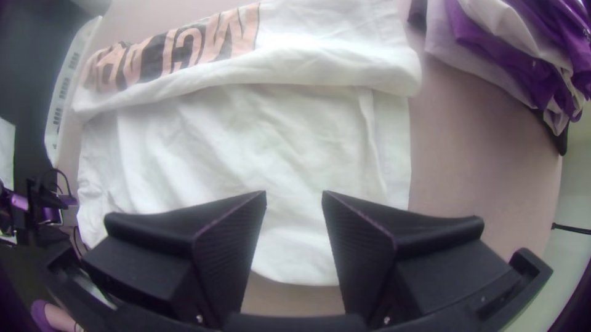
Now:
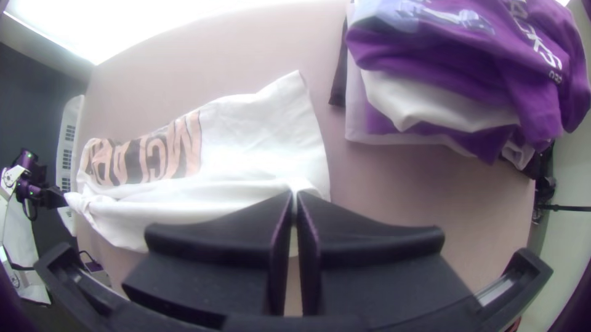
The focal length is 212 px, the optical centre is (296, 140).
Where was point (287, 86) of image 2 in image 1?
out of view
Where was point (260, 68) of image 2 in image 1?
out of view
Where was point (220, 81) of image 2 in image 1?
out of view
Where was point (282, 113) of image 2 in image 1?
[369, 10]
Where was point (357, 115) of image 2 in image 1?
[441, 30]
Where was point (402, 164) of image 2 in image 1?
[471, 94]
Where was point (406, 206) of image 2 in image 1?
[476, 138]
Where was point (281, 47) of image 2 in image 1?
out of view
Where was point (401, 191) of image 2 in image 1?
[471, 120]
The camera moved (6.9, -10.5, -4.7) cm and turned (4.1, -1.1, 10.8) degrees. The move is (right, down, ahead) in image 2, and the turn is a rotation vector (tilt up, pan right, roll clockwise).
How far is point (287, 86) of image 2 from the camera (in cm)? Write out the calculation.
In image 1: out of view, so can't triangulate
Depth ≈ 23.1 cm
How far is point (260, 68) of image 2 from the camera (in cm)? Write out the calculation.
In image 1: out of view, so can't triangulate
Depth ≈ 28.7 cm
